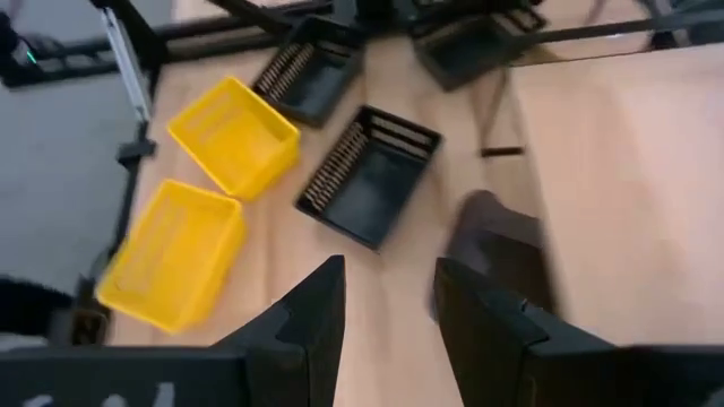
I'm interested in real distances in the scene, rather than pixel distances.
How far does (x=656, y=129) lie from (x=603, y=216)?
9.0cm

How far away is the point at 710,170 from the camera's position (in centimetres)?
26.0

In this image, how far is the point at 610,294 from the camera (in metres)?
0.23

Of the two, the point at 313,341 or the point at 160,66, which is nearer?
the point at 313,341

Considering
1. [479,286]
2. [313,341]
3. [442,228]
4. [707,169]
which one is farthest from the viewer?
[442,228]

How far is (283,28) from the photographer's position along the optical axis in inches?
21.96

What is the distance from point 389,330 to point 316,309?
1.107ft

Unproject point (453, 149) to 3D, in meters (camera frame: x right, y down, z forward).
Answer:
(0.118, -0.071, 0.464)

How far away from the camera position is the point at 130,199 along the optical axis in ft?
1.65

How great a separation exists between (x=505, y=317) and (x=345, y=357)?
344 millimetres

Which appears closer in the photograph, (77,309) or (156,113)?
(77,309)

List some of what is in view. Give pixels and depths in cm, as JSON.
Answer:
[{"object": "table", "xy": [634, 204], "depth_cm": 25.6}]

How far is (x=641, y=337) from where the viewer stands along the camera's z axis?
0.22 m

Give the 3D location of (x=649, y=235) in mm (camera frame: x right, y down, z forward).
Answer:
(196, 20, 246)

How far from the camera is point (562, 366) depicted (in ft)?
0.17

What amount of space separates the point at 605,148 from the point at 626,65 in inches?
3.56

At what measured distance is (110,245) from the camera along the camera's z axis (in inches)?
18.89

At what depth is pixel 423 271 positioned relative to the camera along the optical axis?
0.41 m
